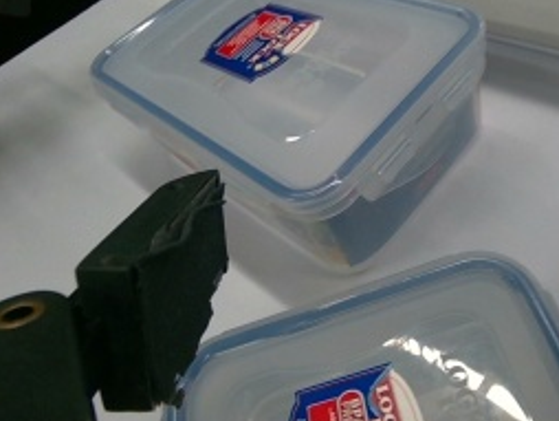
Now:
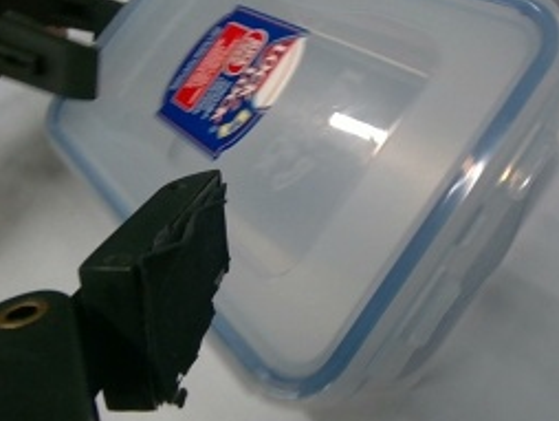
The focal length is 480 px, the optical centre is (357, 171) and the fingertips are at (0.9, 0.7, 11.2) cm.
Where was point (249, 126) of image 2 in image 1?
[278, 64]
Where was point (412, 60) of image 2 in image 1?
[389, 35]
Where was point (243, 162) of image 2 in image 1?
[273, 83]
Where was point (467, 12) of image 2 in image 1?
[424, 14]
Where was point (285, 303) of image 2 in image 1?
[297, 153]
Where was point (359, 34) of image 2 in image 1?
[357, 21]
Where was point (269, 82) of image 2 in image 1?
[293, 42]
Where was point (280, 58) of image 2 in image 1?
[302, 30]
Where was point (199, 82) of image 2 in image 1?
[238, 42]
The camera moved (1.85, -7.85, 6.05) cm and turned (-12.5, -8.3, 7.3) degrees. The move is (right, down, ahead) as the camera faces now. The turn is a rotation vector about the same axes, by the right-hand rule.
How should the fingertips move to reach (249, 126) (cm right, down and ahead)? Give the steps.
In image 1: (278, 64)
Lens distortion: small
Corrected for the turn = (278, 64) rotated by (12.5, 8.3, -7.3) degrees = (325, -43)
Shift in y = -43 - 126 = -169 px
Pixels from centre = -43 - 171 = -214 px
Depth = (focal length · move down - pixels from centre · move ahead) / shift = (480 · (-7.85) - (-214) · 6.05) / (-169) = (-3768 - (-1294.7)) / (-169) = -2473.3 / (-169) = 14.6 cm
Right of the camera = (x - centre x) · depth / focal length = (249 - 357) · 14.6 / 480 = -3.3 cm
Down from the camera = (y - centre y) · depth / focal length = (126 - 171) · 14.6 / 480 = -1.4 cm
From the fingertips = (right, down, depth) - fingertips = (-3.3, -1.4, 14.6) - (0.9, 0.7, 11.2) = (-4.2, -2.1, 3.4) cm
Between the fingers? no
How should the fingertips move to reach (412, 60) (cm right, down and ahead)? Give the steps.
In image 1: (389, 35)
Lens distortion: small
Corrected for the turn = (389, 35) rotated by (12.5, 8.3, -7.3) degrees = (440, -100)
Shift in y = -100 - 60 = -160 px
Pixels from centre = -100 - 171 = -271 px
Depth = (focal length · move down - pixels from centre · move ahead) / shift = (480 · (-7.85) - (-271) · 6.05) / (-160) = (-3768 - (-1639.55)) / (-160) = -2128.45 / (-160) = 13.3 cm
Right of the camera = (x - centre x) · depth / focal length = (412 - 357) · 13.3 / 480 = 1.5 cm
Down from the camera = (y - centre y) · depth / focal length = (60 - 171) · 13.3 / 480 = -3.1 cm
From the fingertips = (right, down, depth) - fingertips = (1.5, -3.1, 13.3) - (0.9, 0.7, 11.2) = (0.6, -3.8, 2.1) cm
Between the fingers? no
